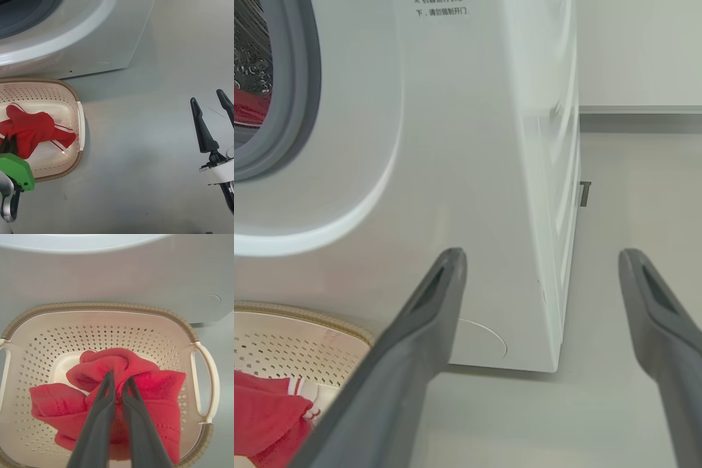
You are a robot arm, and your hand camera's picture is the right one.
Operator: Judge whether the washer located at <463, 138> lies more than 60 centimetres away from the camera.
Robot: no
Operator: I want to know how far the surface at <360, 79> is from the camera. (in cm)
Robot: about 25.9 centimetres
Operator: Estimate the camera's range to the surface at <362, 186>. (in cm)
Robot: about 32.3 centimetres
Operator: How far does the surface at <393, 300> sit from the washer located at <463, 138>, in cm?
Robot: about 20.8 centimetres
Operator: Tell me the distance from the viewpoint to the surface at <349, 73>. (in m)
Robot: about 0.259 metres
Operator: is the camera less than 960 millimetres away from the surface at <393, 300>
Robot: yes
